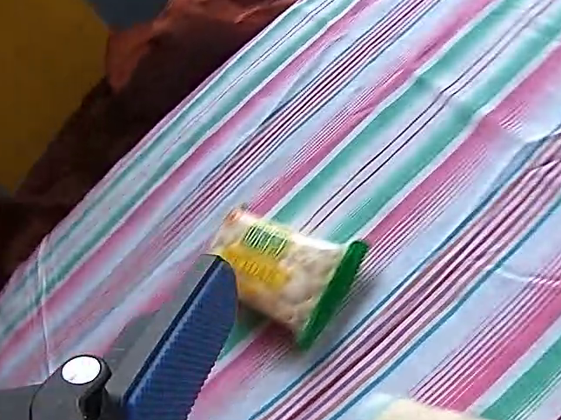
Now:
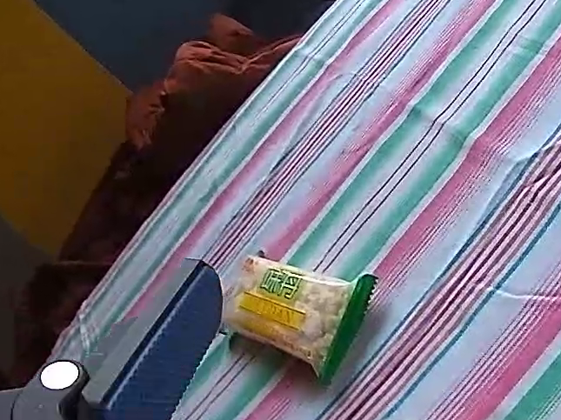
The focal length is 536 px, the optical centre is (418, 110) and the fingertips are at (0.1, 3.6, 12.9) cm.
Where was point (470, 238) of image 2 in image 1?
[471, 214]
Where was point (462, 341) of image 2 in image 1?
[456, 317]
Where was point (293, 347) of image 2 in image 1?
[274, 308]
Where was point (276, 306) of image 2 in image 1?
[258, 264]
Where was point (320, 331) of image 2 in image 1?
[305, 294]
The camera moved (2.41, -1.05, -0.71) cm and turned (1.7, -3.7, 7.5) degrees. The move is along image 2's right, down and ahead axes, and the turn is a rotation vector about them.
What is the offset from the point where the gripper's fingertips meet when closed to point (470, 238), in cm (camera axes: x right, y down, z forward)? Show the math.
Match in image 1: (471, 214)
Lens distortion: small
With the camera's turn undone = (471, 214) rotated by (-1.7, 3.7, -7.5) degrees = (521, 221)
Disparity in x = 521 - 470 = 51 px
Pixels from centre = 521 - 418 = 103 px
Depth = (focal length × move right - pixels from centre × move ahead) / disparity = (536 × 2.41 - 103 × (-0.71)) / 51 = (1291.76 - (-73.13)) / 51 = 1364.89 / 51 = 26.8 cm
Right of the camera ≈ 2.7 cm
Down from the camera ≈ 6.6 cm
From the fingertips = (right, down, depth) - fingertips = (2.7, 6.6, 26.8) - (0.1, 3.6, 12.9) = (2.6, 3.0, 13.9) cm
Is that point where the fingertips would close? no
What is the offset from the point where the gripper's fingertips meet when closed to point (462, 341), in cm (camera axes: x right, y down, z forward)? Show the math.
Match in image 1: (456, 317)
Lens distortion: significant, but it mostly cancels in the depth
With the camera's turn undone = (456, 317) rotated by (-1.7, 3.7, -7.5) degrees = (520, 328)
Disparity in x = 520 - 462 = 58 px
Pixels from centre = 520 - 418 = 102 px
Depth = (focal length × move right - pixels from centre × move ahead) / disparity = (536 × 2.41 - 102 × (-0.71)) / 58 = (1291.76 - (-72.42)) / 58 = 1364.18 / 58 = 23.5 cm
Right of the camera ≈ 2.0 cm
Down from the camera ≈ 10.8 cm
From the fingertips = (right, down, depth) - fingertips = (2.0, 10.8, 23.5) - (0.1, 3.6, 12.9) = (1.9, 7.2, 10.6) cm
Is that point where the fingertips would close? no
